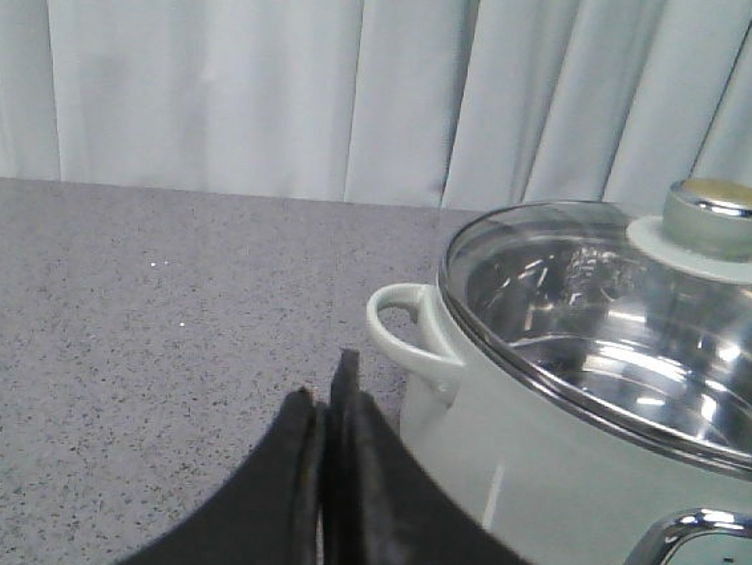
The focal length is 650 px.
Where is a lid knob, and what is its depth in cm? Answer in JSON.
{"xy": [711, 216], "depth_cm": 28.4}
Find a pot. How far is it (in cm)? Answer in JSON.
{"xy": [581, 404], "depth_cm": 24.6}
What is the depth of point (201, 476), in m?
0.378
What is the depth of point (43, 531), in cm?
33.8
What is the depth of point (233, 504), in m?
0.076
